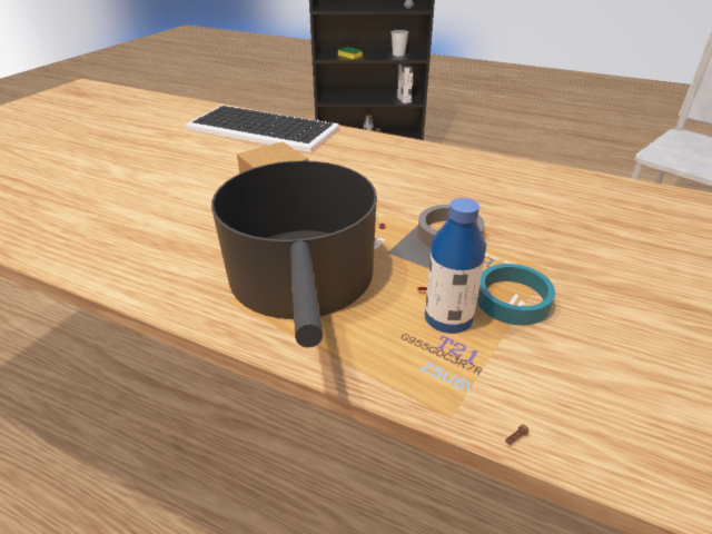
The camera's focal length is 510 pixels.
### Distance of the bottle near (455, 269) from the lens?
0.533 m

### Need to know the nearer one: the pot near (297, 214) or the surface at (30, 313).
the pot near (297, 214)

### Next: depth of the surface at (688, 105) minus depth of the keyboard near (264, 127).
1.033 m

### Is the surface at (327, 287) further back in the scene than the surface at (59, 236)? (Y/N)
N

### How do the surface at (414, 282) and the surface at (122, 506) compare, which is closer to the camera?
the surface at (414, 282)

